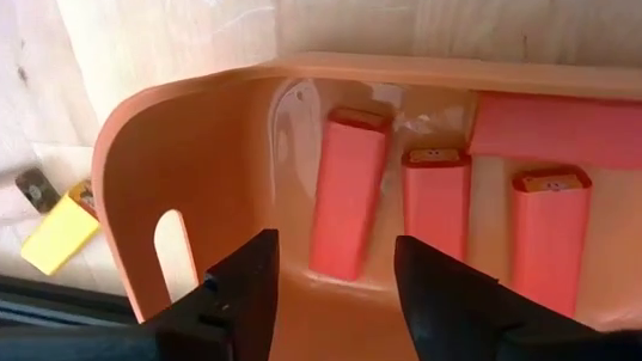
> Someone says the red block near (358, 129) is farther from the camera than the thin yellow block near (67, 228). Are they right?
No
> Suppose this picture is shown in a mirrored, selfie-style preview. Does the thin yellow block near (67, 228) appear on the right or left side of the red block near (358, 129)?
Right
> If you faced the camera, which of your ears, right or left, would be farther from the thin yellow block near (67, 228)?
Left
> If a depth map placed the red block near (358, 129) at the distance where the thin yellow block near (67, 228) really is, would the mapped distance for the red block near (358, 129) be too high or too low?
Too high
